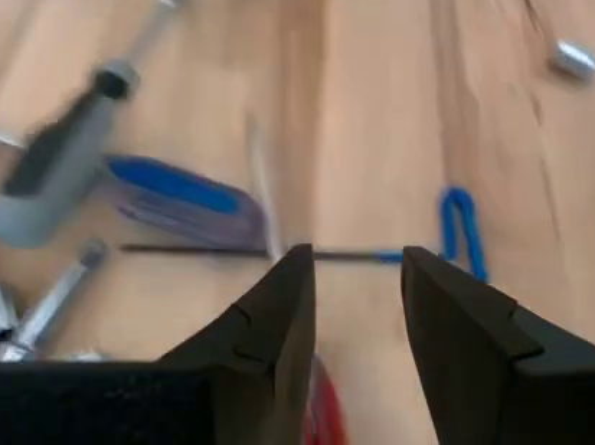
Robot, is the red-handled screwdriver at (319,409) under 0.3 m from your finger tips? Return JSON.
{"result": true}
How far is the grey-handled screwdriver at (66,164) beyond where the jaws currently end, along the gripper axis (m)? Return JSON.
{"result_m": 0.076}
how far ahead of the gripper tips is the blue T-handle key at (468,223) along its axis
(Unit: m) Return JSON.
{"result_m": 0.119}
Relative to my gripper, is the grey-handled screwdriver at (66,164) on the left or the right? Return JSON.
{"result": "left"}
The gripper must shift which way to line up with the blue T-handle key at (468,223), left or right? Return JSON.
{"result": "right"}
